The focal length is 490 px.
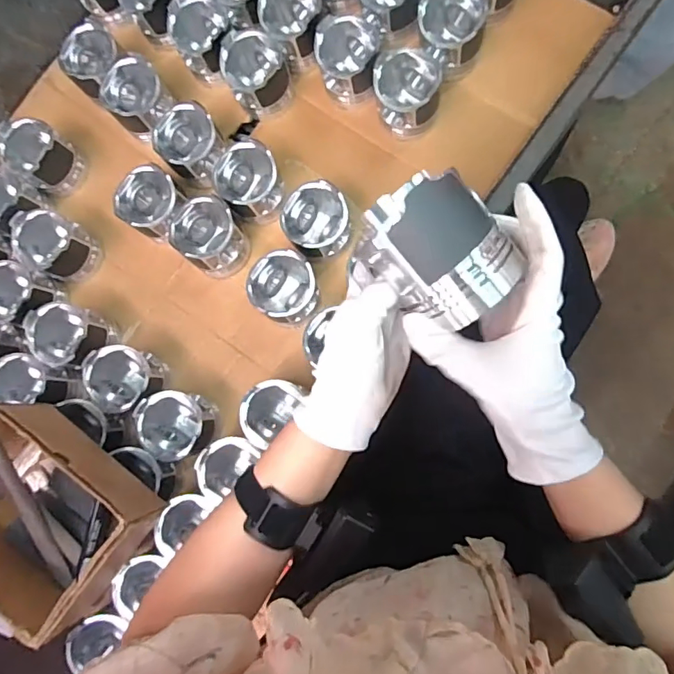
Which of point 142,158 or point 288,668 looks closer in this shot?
point 288,668

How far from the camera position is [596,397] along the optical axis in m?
1.030

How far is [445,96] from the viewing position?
671mm

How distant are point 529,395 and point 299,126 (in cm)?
55.5

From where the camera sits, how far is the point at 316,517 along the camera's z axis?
354mm

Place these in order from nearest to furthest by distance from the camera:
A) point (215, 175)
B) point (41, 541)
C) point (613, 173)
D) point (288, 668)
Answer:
point (288, 668) < point (41, 541) < point (215, 175) < point (613, 173)

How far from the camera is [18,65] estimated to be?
74.5cm

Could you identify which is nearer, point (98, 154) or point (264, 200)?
point (264, 200)

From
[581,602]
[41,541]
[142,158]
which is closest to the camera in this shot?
[581,602]

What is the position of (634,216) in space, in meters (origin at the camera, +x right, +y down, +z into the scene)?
(0.639, -0.259, 1.063)

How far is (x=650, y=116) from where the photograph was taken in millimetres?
1093

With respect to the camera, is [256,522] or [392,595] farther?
[256,522]

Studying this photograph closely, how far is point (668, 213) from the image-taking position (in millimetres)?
1057

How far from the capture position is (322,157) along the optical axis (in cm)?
69.7

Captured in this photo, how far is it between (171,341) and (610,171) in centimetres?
102.8

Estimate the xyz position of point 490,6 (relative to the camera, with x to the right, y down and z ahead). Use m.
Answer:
(0.191, -0.411, 0.615)

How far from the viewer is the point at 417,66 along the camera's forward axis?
0.619 metres

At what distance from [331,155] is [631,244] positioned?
742 mm

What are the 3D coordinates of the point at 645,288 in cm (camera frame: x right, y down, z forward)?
(66.2, -10.4, 106.0)

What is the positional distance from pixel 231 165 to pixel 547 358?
49.0 centimetres

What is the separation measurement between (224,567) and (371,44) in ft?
2.039

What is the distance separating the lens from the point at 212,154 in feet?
2.176

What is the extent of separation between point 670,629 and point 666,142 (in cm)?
107.9
